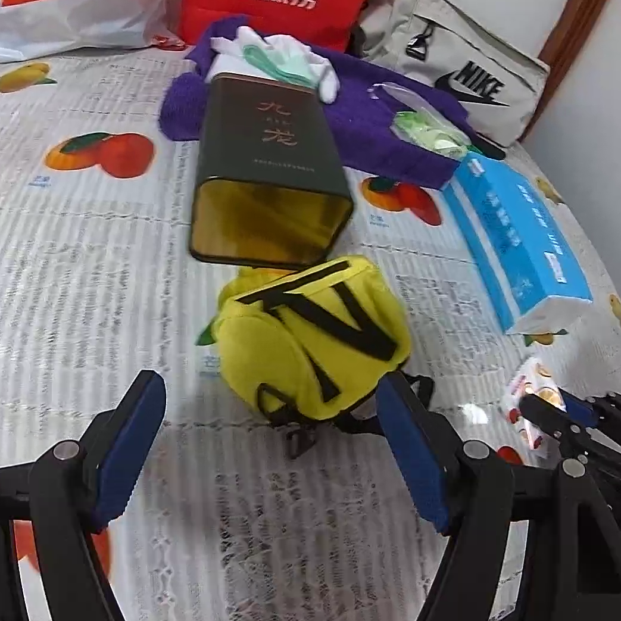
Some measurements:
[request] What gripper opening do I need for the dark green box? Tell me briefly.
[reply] The breadth of the dark green box is about 2.9 inches.
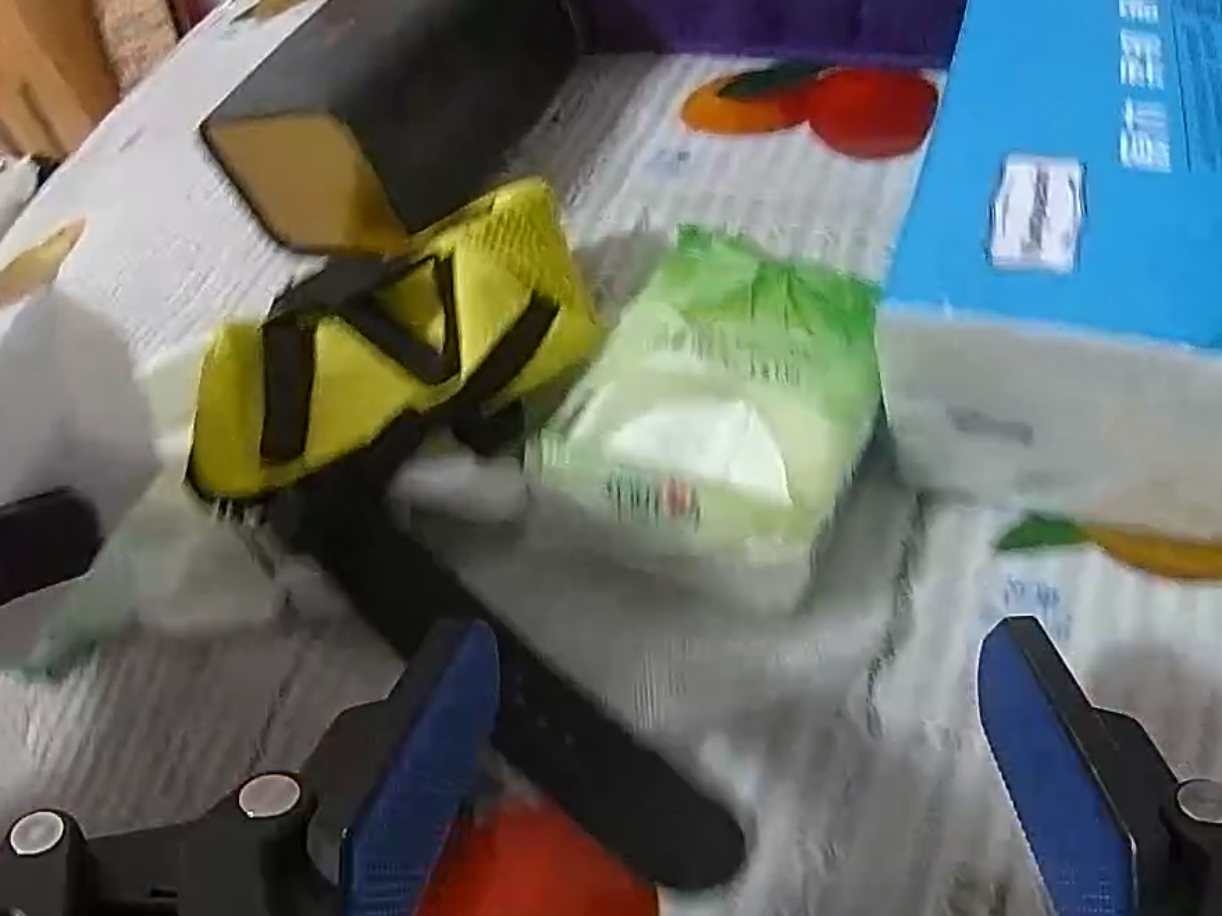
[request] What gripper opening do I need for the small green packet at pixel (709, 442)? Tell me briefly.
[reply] The breadth of the small green packet at pixel (709, 442) is about 2.1 inches.
